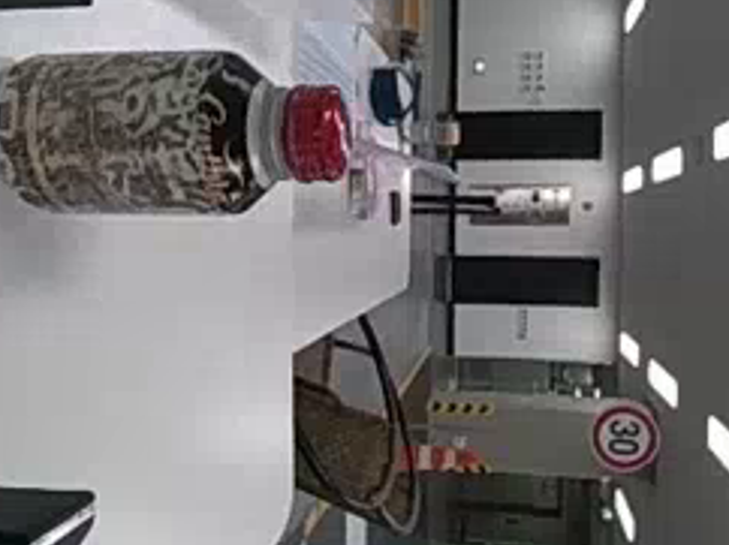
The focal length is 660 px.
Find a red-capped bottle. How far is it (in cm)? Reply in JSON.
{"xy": [131, 133], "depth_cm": 23.5}
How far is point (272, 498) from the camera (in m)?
0.57
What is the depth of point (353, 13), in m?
0.50
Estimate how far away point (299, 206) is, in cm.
98.4
